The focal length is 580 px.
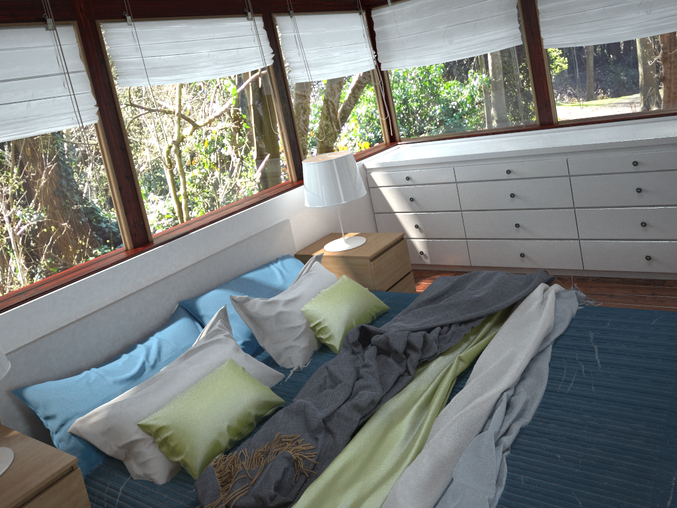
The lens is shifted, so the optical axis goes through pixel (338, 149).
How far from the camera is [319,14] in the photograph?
445cm

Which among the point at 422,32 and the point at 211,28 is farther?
the point at 422,32

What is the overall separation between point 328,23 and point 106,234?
2.43 m

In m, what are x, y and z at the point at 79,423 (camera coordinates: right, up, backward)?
(-0.98, -1.04, -2.19)

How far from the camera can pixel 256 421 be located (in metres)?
2.26

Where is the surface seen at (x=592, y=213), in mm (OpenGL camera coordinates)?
(1593, -406, -3625)

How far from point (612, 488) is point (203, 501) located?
4.03 feet

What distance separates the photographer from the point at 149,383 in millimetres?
2344

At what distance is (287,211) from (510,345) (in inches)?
70.2

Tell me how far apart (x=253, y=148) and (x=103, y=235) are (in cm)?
118

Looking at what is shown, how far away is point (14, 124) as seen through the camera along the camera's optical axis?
8.33ft

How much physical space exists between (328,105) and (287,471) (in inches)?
116

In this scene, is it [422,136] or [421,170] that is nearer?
[421,170]

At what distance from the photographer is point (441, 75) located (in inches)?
188

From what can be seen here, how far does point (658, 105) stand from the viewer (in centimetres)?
392

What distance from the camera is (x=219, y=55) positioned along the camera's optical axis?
3561 millimetres

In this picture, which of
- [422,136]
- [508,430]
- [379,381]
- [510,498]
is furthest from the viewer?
[422,136]

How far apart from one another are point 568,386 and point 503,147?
6.95 feet

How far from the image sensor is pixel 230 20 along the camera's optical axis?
12.1 ft

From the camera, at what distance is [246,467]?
6.31 ft

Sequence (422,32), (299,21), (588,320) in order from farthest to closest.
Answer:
(422,32) > (299,21) > (588,320)

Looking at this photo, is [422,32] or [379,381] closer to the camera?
[379,381]

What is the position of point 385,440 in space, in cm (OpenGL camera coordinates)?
(15, -96, -191)
